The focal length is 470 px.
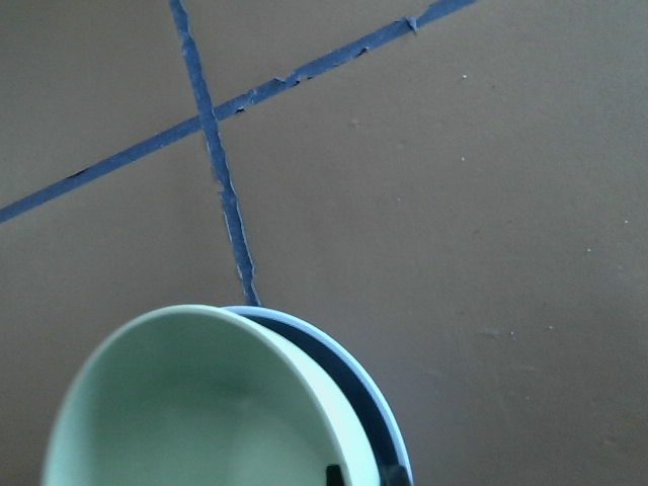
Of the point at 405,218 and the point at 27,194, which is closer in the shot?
the point at 405,218

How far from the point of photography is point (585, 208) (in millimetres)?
210

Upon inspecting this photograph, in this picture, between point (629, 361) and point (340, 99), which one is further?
point (340, 99)

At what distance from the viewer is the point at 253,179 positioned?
262 millimetres

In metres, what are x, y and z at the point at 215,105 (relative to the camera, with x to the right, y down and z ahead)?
(-0.065, -0.081, 0.278)

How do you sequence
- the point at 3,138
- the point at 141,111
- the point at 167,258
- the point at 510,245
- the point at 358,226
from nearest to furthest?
the point at 510,245, the point at 358,226, the point at 167,258, the point at 141,111, the point at 3,138

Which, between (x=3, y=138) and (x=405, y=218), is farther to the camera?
(x=3, y=138)

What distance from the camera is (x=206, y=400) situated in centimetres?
20.2

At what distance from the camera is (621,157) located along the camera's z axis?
0.209m

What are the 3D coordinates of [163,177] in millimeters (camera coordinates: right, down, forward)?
(-97, -38, 280)

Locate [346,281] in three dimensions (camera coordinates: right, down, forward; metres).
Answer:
(0.011, 0.020, 0.236)

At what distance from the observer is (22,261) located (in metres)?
0.301

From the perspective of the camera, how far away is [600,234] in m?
0.206

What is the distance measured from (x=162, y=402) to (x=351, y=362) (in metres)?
0.084

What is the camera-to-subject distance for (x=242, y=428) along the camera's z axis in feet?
0.667

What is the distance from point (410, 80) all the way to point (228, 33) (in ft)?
0.390

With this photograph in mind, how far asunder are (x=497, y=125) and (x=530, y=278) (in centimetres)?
7.6

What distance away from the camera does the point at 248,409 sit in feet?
0.664

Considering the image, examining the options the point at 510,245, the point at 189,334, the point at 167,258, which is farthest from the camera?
the point at 167,258

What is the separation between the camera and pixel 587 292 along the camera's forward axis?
0.204 meters

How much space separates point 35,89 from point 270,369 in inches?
10.77

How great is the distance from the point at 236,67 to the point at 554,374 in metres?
0.234

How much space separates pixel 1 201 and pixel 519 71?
330 mm
